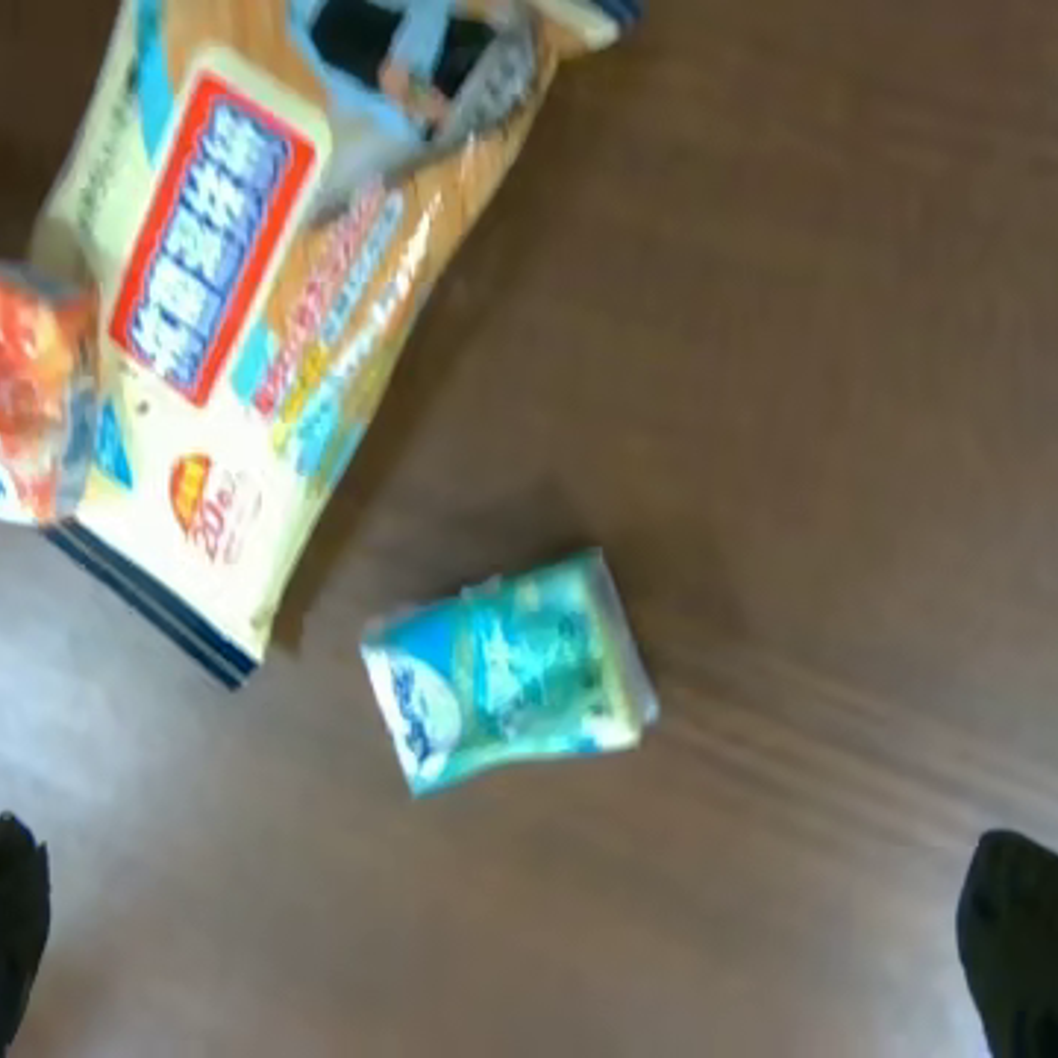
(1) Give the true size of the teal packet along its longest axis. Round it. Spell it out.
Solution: eight centimetres
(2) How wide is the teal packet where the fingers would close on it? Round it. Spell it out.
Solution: five centimetres
